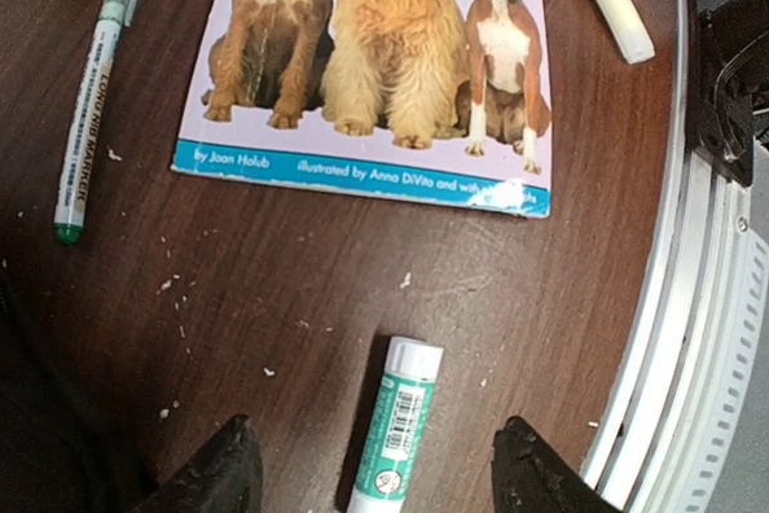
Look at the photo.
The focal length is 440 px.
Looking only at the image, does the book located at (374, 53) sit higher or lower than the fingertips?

higher

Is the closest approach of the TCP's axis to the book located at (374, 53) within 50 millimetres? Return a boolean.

false

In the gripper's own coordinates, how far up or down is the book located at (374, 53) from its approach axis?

77 millimetres up

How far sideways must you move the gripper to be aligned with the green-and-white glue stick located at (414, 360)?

13 millimetres right

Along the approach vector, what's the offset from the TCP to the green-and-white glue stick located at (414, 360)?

approx. 49 millimetres

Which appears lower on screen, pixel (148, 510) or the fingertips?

pixel (148, 510)

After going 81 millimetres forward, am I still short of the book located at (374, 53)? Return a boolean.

true

